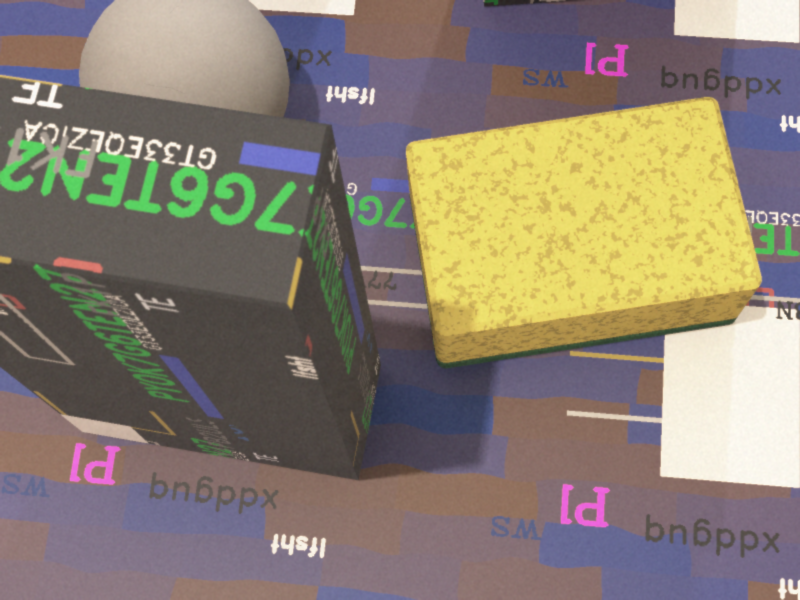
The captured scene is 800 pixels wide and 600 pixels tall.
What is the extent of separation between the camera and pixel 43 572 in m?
0.407

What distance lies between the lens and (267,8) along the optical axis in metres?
0.466

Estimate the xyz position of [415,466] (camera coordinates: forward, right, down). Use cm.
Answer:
(41.3, 0.5, 5.3)

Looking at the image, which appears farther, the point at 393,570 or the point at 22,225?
the point at 393,570

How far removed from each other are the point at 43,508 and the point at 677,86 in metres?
0.254

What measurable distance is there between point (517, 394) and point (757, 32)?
15.6 cm

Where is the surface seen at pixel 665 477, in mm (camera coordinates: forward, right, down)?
(409, 83, 56)

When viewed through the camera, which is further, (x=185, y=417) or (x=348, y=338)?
(x=185, y=417)

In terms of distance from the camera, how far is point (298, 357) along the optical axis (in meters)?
0.275

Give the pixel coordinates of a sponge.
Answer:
(580, 232)

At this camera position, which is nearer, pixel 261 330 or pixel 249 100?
pixel 261 330

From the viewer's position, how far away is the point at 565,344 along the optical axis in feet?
1.369

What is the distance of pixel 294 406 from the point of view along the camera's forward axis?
323 mm

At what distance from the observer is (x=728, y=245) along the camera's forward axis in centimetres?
38.9

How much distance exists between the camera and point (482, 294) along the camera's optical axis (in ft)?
1.272

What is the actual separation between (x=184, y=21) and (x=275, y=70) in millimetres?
33

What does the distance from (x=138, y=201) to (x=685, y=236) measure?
0.643 ft

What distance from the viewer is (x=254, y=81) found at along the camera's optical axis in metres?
0.398
